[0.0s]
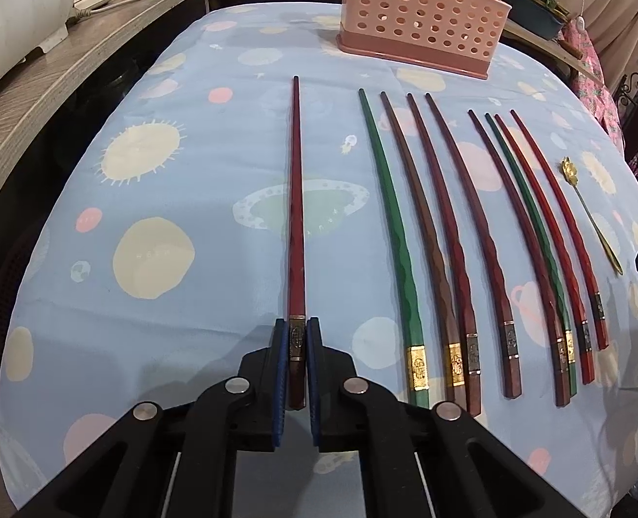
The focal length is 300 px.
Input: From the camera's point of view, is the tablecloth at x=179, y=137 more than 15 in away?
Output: No.
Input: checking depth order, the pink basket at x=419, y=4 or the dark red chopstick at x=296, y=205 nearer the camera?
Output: The dark red chopstick.
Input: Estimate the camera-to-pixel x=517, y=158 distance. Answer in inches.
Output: Around 8 in.
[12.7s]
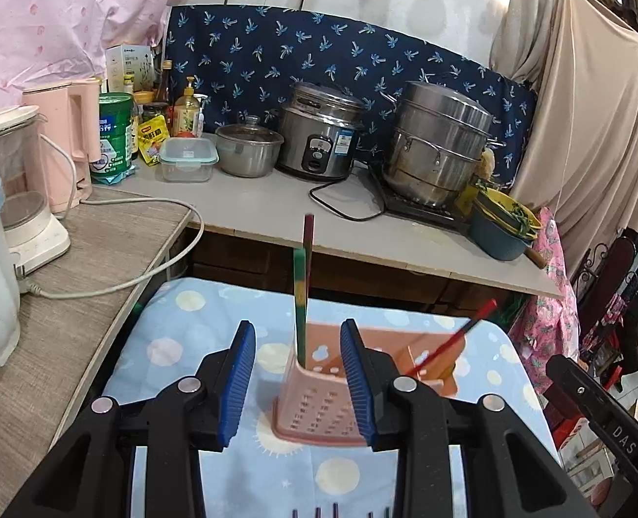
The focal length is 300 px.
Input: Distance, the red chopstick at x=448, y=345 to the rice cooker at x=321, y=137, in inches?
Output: Around 26 in.
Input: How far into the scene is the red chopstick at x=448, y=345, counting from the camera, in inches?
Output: Around 10 in.
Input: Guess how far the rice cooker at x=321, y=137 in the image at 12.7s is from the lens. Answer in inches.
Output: Around 30 in.
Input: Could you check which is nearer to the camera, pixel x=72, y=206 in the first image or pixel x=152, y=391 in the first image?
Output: Pixel x=152, y=391 in the first image.
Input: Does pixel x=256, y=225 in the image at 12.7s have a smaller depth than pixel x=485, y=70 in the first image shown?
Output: No.
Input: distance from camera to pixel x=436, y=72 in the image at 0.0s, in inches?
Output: Around 10 in.
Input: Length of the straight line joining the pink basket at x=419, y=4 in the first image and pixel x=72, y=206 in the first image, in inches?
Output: Around 14 in.
